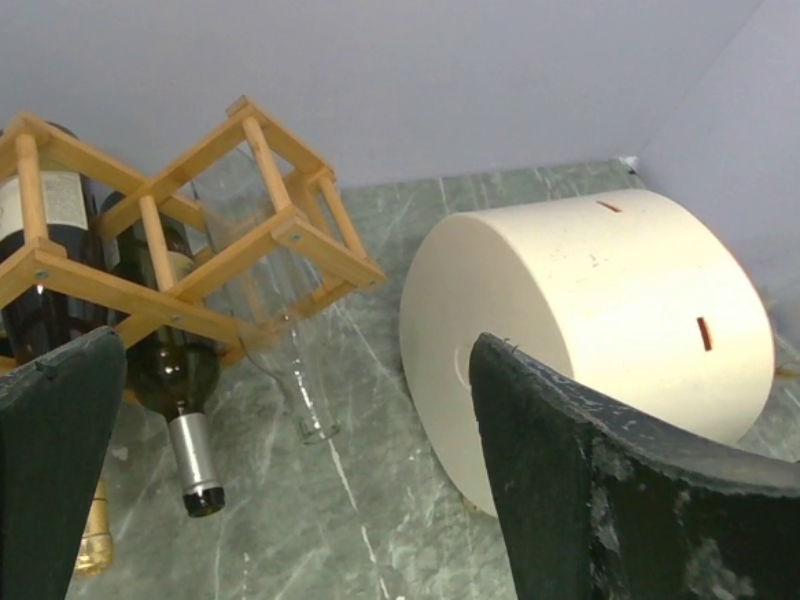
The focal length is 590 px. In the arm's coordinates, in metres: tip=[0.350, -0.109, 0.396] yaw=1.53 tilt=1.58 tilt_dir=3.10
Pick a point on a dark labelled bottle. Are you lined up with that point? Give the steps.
Dark labelled bottle: at (173, 359)
Spot straight below the gripper: below the picture
Error right in the picture: about -0.053 m
Error up in the picture: about 0.156 m
Picture right, in the arm's axes = (cos(yaw), sin(yaw)) = (cos(1.53), sin(1.53)) = (0.041, 0.999)
Picture up, in the arm's axes = (-sin(yaw), cos(yaw)) = (-0.999, 0.041)
Move = error right * picture right + error up * picture up = -0.053 * (0.041, 0.999) + 0.156 * (-0.999, 0.041) = (-0.158, -0.047) m
Goal = tip + move = (0.350, -0.109) + (-0.158, -0.047) = (0.192, -0.156) m
Distance to move = sqrt((-0.158)^2 + (-0.047)^2) = 0.165 m
Lined up (within 0.02 m)? 0.165 >= 0.02, so no
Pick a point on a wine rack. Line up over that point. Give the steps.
Wine rack: at (298, 229)
Spot straight below the gripper: below the picture
Error right in the picture: about 0.020 m
Error up in the picture: about 0.183 m
Picture right, in the arm's axes = (cos(yaw), sin(yaw)) = (cos(1.53), sin(1.53)) = (0.041, 0.999)
Picture up, in the arm's axes = (-sin(yaw), cos(yaw)) = (-0.999, 0.041)
Move = error right * picture right + error up * picture up = 0.020 * (0.041, 0.999) + 0.183 * (-0.999, 0.041) = (-0.182, 0.027) m
Goal = tip + move = (0.350, -0.109) + (-0.182, 0.027) = (0.168, -0.082) m
Distance to move = sqrt((-0.182)^2 + 0.027^2) = 0.184 m
Already lined up (within 0.02 m)? 0.184 >= 0.02, so no
